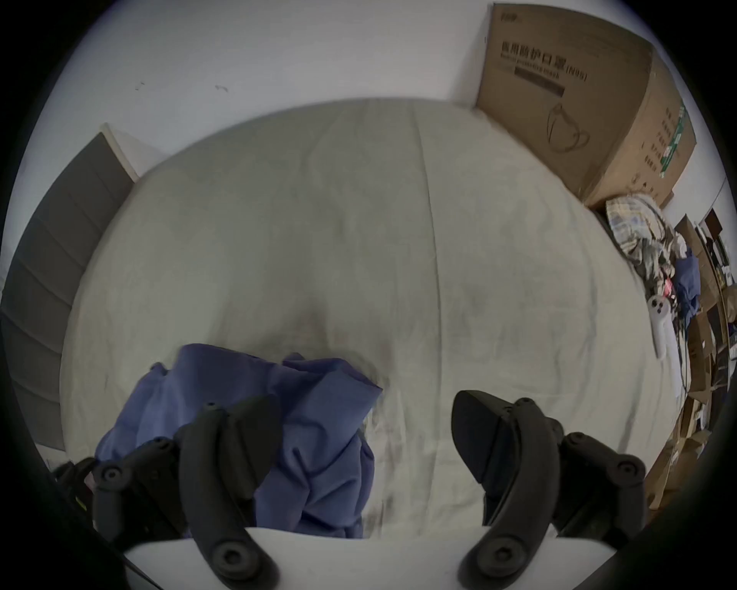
range to the point at (484, 388) (centimeters):
16.5
camera range to the point at (475, 264) (centimeters):
22.1
measured depth of the point at (420, 380) (centimeters):
17.2
point-to-point distance the point at (404, 105)–the point at (395, 306) (centimeters):
63.4
the point at (494, 340) depth estimate (centimeters):
18.4
the point at (370, 426) distance from viewpoint (centimeters):
15.7
